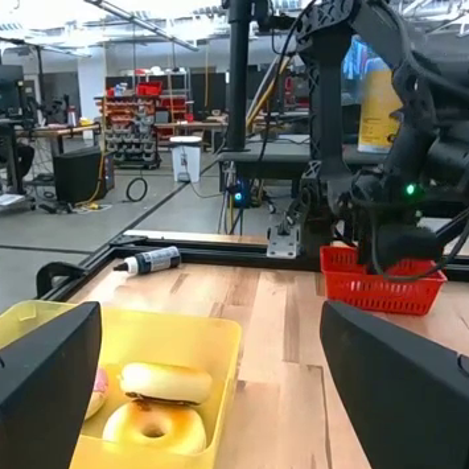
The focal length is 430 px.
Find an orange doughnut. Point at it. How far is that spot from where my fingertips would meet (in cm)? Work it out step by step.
Where the fingertips would meet: pixel (215, 316), depth ≈ 11.0 cm
Orange doughnut: pixel (155, 424), depth ≈ 34.7 cm
Forward = object depth - fingertip depth = 34.7 - 11.0 = 23.7 cm
Right of the fingertips ≈ -2.7 cm
Down from the fingertips ≈ 13.0 cm
Distance = √(forward² + right² + down²) = √(23.7² + (-2.7)² + 13.0²) = 27.2 cm
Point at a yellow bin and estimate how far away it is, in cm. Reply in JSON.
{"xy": [169, 338], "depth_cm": 45.8}
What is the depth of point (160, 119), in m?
5.345
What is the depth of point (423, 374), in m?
0.070
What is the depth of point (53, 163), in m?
4.667
